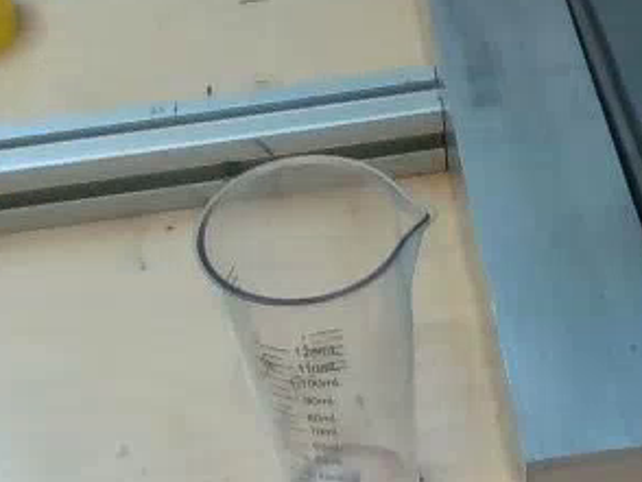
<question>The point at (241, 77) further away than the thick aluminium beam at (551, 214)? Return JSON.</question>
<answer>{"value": true}</answer>
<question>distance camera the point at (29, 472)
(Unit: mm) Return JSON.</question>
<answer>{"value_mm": 428}</answer>
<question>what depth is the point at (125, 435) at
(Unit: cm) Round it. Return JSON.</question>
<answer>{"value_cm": 43}</answer>
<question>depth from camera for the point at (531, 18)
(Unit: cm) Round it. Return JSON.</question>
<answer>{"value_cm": 49}</answer>
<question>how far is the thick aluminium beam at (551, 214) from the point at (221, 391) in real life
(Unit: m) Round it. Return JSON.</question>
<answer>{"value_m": 0.12}</answer>
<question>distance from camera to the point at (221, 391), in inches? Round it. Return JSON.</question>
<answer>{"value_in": 17}</answer>
